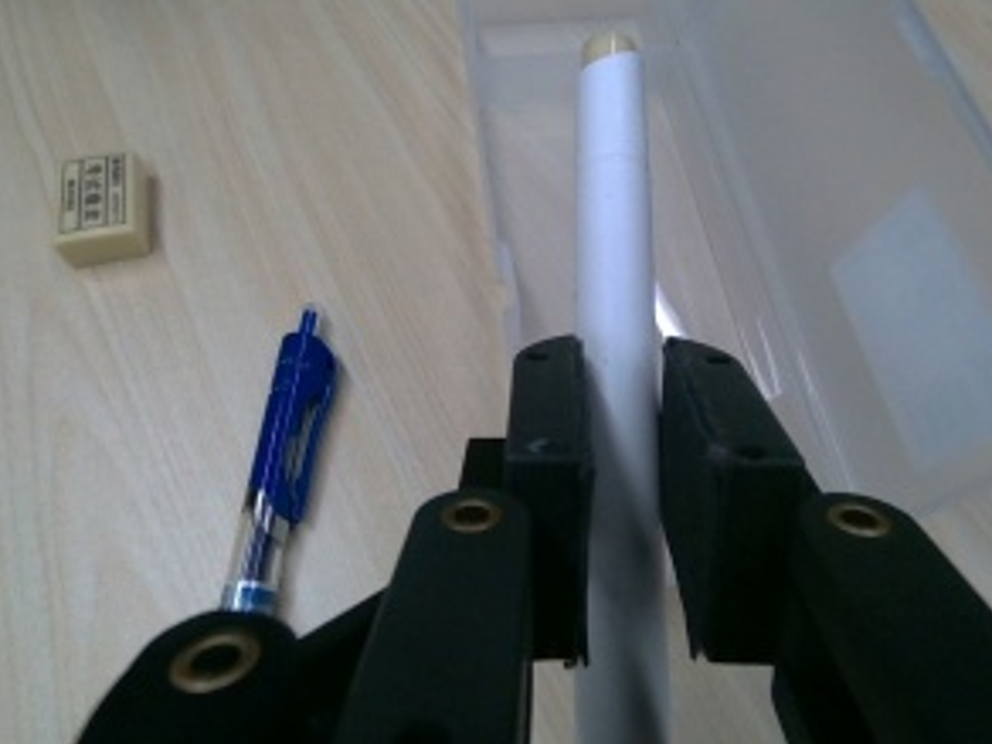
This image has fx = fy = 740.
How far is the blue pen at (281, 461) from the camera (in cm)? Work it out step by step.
True span ≈ 1.4 cm
Opposite edges: (255, 455), (311, 468)
Apparent span = sqrt((311 - 255)^2 + (468 - 455)^2) = 57 px
Distance = focal length * true span / apparent span = 740 * 1.4 / 57 = 18.2 cm
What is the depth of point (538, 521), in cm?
7.0
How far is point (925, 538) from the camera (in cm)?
6.3
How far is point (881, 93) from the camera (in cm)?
16.3
